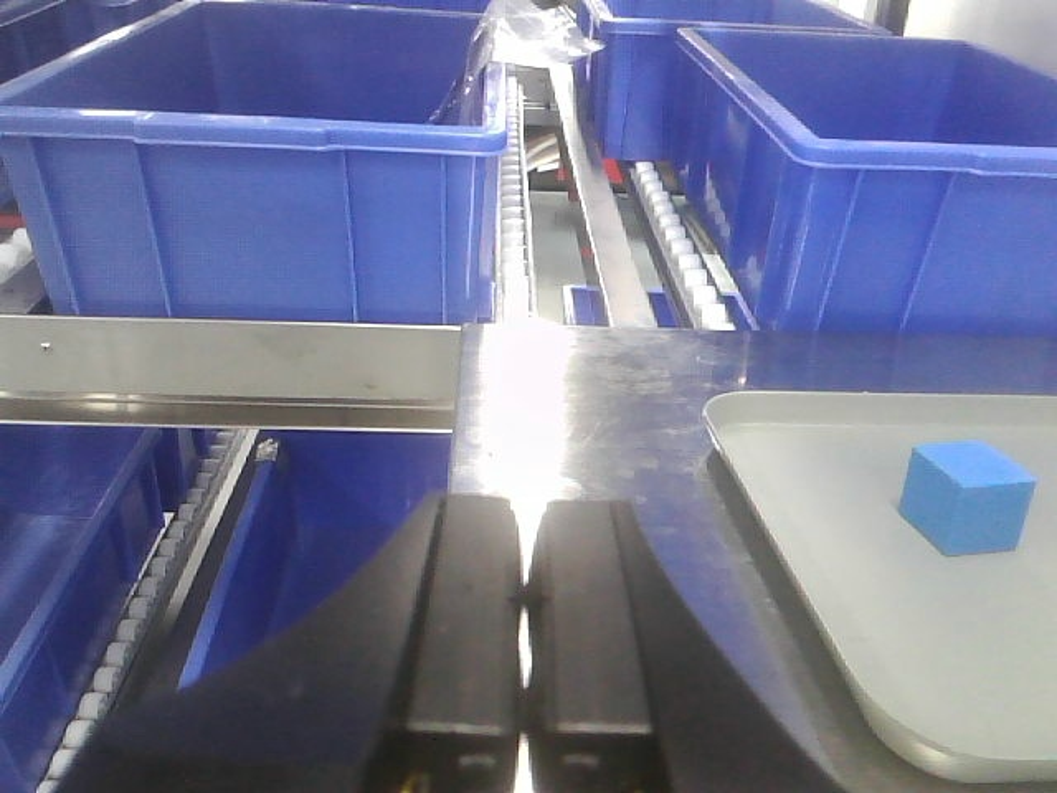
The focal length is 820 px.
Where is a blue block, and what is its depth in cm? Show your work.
Position in the image: (970, 498)
Endpoints: (951, 555), (980, 441)
Span in pixels = √((980 − 951)² + (555 − 441)²) = 118 px
Real span ≈ 5.3 cm
Depth = focal length × real span / span in pixels = 820 × 5.3 / 118 = 36.8 cm
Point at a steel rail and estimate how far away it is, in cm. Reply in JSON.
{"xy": [217, 369], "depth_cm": 62.1}
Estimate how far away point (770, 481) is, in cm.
40.6
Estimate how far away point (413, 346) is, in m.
0.613
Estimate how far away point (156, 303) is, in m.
0.594
